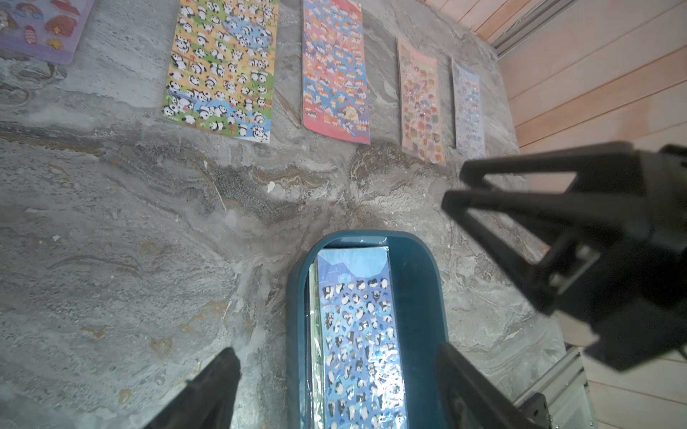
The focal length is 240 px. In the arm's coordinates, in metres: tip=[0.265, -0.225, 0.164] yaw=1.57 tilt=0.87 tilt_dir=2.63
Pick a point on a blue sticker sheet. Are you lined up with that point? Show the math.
Blue sticker sheet: pixel (363, 374)
Where the gripper would land if lowered straight down: (254, 317)
Error right in the picture ≈ 0.099 m
Error up in the picture ≈ -0.051 m
Picture right, in the arm's axes = (cos(yaw), sin(yaw)) = (cos(1.57), sin(1.57)) = (0.001, 1.000)
Picture up, in the arm's axes = (-sin(yaw), cos(yaw)) = (-1.000, 0.001)
Move = error right * picture right + error up * picture up = 0.099 * (0.001, 1.000) + (-0.051) * (-1.000, 0.001) = (0.051, 0.099) m
New position = tip + move = (0.265, -0.225) + (0.051, 0.099) = (0.316, -0.126) m
Length of the move = sqrt(0.051^2 + 0.099^2) = 0.111 m
Lined up (within 0.02 m)? 0.111 >= 0.02, so no
